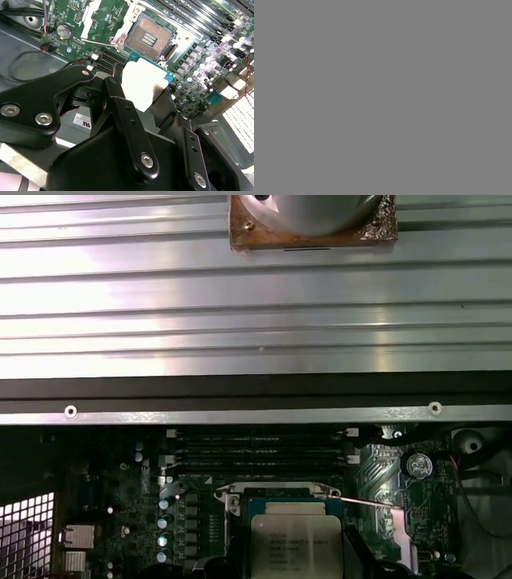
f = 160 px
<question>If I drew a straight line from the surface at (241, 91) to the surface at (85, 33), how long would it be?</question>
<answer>24.3 cm</answer>
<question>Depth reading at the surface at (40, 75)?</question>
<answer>20.0 cm</answer>
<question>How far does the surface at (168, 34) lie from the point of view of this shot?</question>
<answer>22.4 cm</answer>
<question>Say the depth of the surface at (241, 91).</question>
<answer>24.1 cm</answer>
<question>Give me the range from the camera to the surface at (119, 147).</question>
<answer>7.1 cm</answer>
